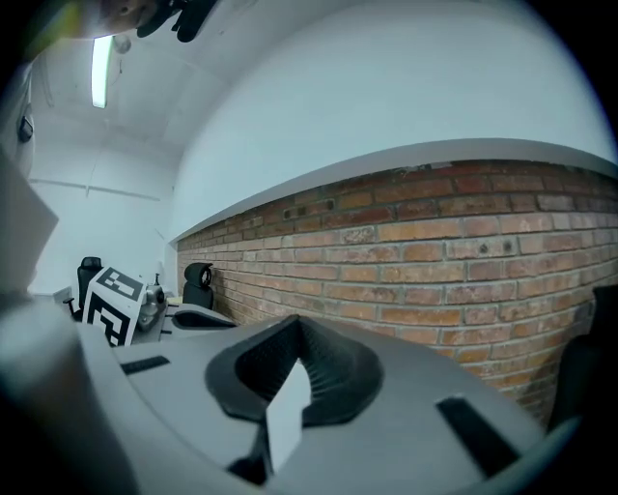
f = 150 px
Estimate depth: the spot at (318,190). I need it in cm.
50.8 centimetres.
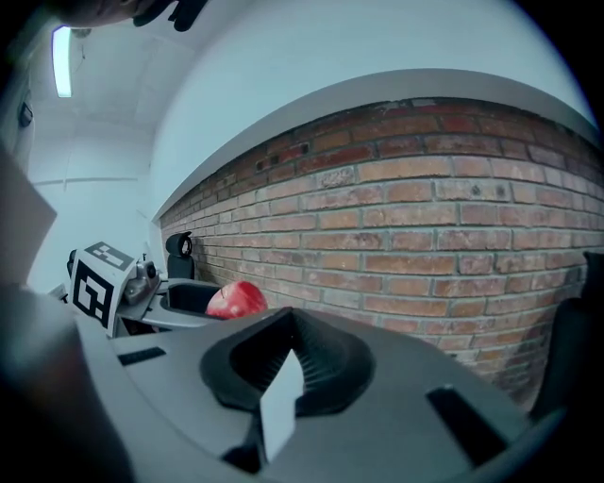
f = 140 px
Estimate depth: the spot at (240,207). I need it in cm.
56.9 centimetres.
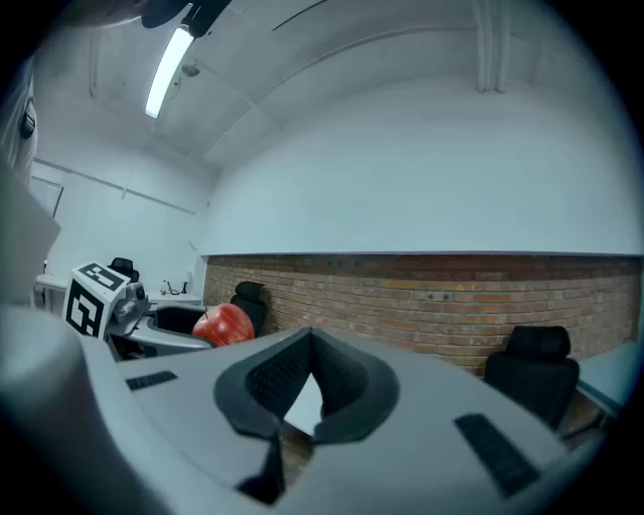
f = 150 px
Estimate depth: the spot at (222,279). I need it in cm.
181.9 centimetres.
